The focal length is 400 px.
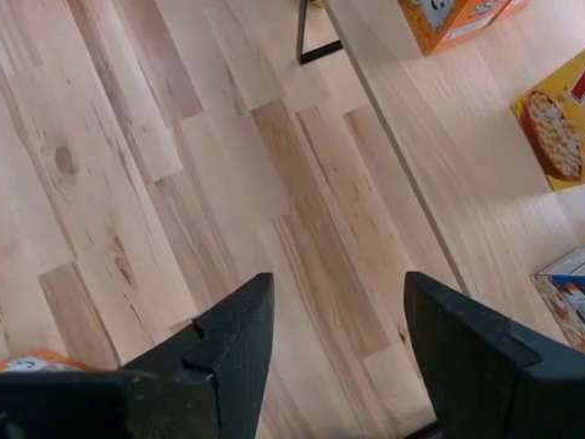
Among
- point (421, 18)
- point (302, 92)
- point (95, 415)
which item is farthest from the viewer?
point (302, 92)

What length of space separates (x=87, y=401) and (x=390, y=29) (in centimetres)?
30.9

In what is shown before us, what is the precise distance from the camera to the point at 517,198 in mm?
275

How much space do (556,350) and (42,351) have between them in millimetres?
449

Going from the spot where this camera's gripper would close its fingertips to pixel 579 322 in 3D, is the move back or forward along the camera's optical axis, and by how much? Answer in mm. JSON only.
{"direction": "forward", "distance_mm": 131}

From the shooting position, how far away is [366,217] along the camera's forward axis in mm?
419

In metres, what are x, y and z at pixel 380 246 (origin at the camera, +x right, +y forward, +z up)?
(0.094, 0.416, -0.029)

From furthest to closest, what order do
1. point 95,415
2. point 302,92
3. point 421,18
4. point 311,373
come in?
point 302,92 > point 311,373 > point 421,18 > point 95,415

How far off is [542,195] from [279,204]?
240mm

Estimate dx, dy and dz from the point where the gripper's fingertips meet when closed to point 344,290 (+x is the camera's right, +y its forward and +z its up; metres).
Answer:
(0.040, 0.301, -0.055)

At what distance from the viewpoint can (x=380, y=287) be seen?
411 mm

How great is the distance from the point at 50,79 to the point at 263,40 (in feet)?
0.761

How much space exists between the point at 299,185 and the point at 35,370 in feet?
0.966

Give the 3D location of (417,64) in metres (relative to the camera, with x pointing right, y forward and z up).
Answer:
(0.091, 0.285, 0.114)

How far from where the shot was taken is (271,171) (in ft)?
1.386

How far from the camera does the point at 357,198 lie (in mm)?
422

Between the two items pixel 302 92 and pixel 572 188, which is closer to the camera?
pixel 572 188

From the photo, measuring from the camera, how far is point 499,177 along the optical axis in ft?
0.906

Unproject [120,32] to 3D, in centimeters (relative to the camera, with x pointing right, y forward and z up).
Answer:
(-18.8, 43.6, 20.5)

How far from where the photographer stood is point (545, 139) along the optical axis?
0.263 m

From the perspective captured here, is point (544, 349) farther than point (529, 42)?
No

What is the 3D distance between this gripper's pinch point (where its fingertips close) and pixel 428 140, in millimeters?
203

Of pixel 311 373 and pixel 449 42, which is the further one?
pixel 311 373

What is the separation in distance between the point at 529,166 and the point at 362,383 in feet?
0.850

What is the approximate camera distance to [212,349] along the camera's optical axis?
0.065 meters

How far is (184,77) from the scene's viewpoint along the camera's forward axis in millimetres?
432

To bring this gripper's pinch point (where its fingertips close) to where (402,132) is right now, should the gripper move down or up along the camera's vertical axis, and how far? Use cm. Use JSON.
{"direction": "up", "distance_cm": 8.1}
